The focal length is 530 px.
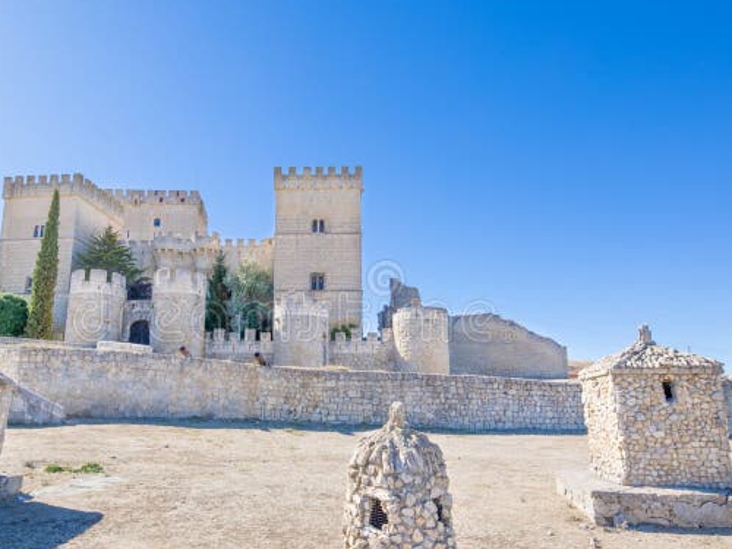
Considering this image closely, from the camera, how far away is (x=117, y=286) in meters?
25.7

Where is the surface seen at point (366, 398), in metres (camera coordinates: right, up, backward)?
(-0.07, -3.85, -16.40)

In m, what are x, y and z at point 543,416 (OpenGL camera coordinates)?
(5.57, -4.61, -17.92)

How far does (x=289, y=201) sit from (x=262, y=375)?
2081 centimetres

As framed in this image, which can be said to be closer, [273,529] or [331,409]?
[273,529]

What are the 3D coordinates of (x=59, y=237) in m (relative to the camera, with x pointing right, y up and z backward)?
(-19.62, 2.35, -31.86)

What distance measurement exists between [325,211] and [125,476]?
28.9m

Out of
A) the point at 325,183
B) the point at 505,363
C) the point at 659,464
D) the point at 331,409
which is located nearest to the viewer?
the point at 659,464

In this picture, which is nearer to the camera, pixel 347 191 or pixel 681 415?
pixel 681 415

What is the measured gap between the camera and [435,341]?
84.6ft

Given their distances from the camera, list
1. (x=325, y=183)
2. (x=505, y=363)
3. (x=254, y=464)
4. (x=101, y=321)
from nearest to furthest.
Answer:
(x=254, y=464) → (x=101, y=321) → (x=505, y=363) → (x=325, y=183)

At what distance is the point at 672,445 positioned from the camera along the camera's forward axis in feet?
24.2

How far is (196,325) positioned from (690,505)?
22249 millimetres

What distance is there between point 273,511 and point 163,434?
261 inches

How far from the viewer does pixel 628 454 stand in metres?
7.34

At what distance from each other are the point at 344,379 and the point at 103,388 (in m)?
7.05

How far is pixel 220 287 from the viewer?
3283 centimetres

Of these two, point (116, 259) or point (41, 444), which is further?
point (116, 259)

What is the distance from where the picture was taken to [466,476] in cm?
940

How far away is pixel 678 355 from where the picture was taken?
25.6 feet

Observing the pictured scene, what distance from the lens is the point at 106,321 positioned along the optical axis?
2491 centimetres

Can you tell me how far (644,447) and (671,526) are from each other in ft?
3.15

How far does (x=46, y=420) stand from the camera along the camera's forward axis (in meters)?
11.8
